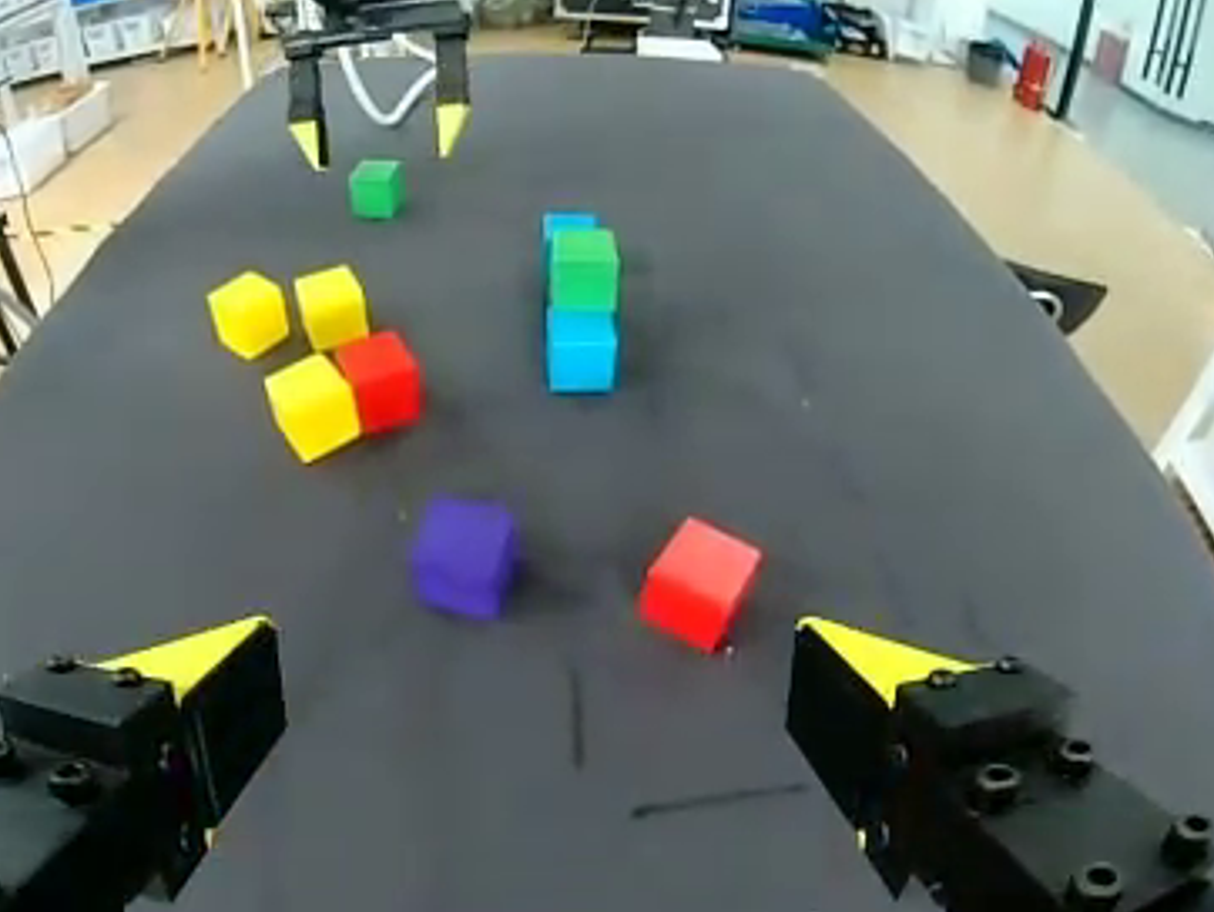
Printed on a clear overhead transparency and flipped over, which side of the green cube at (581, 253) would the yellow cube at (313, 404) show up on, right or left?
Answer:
Right
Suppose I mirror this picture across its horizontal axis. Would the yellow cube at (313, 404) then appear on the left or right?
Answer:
Left
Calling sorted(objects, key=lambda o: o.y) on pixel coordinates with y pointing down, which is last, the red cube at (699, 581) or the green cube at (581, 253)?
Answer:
The red cube
